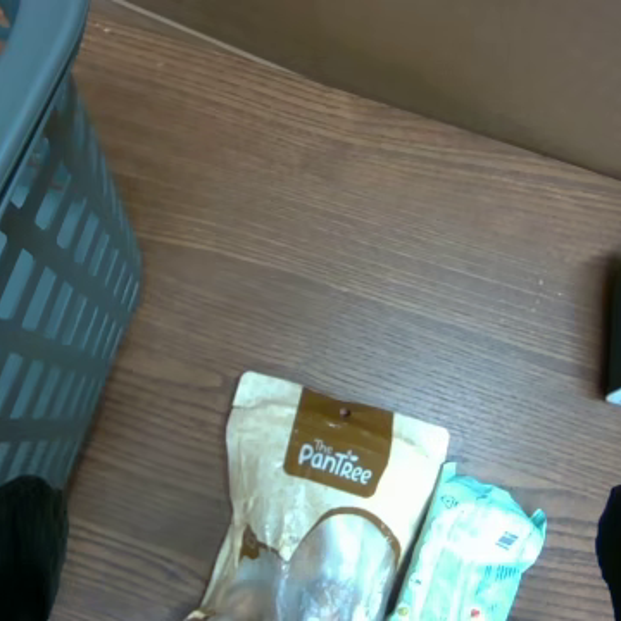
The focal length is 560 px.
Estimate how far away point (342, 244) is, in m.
0.435
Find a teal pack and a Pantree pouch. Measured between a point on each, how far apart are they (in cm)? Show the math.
Teal pack: at (482, 540), depth ≈ 37.3 cm
Pantree pouch: at (335, 459), depth ≈ 36.8 cm
Offset in the image plane ≈ 11.3 cm
Depth offset = 37.3 − 36.8 = 0.5 cm
Straight-line distance = √(offset in the image plane² + depth offset²) = √(11.3² + 0.5²) = 11.3 cm
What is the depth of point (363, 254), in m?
0.434
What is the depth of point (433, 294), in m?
0.431
